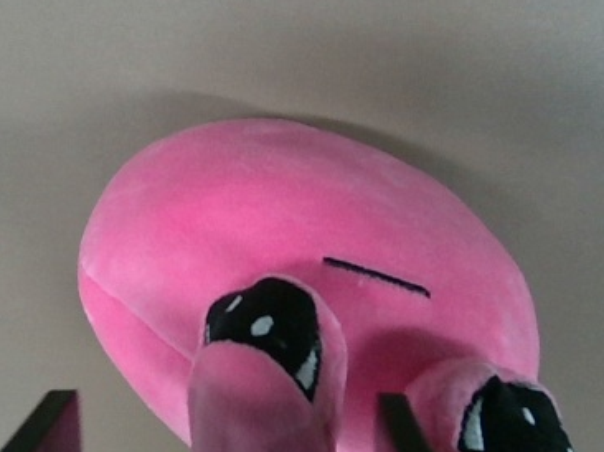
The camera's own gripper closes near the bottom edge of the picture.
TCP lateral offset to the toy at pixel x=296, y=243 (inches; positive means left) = -0.8
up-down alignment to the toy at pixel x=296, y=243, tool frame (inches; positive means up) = 1.8
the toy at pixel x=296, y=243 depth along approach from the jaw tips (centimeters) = 3.5
